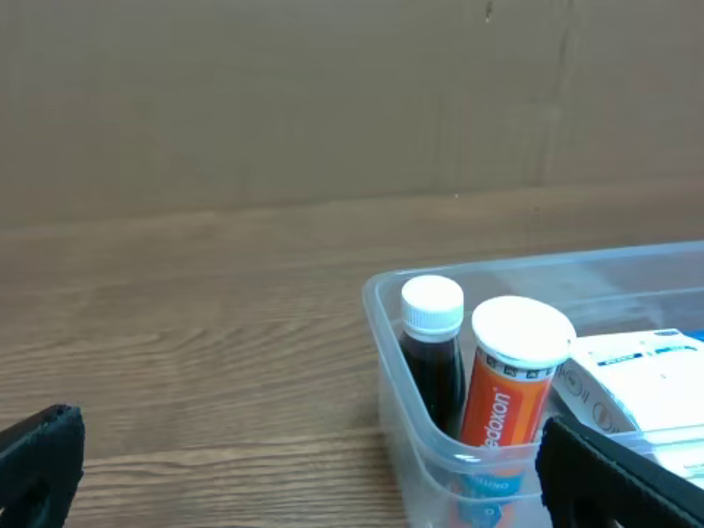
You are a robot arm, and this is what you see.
Question: Say whether the arm needs to shift left or right to align with the container located at (671, 285).
Answer: right

Question: For this image, determine the depth of the container located at (671, 285). Measure in centimeters.
Answer: approximately 29.8 cm

